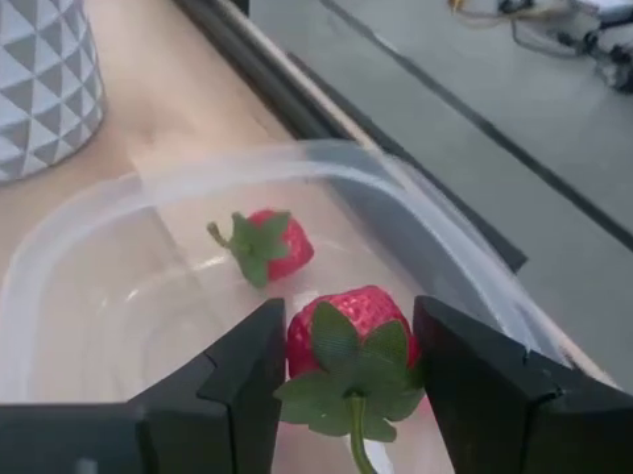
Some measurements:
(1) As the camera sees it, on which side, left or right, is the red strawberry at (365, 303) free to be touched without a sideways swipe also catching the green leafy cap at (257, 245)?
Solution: right
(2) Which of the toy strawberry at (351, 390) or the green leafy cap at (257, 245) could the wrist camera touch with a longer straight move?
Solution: the green leafy cap
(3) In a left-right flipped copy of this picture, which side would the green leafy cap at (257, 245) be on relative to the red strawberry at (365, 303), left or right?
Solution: right
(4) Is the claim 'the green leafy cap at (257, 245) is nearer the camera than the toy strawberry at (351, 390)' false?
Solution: yes
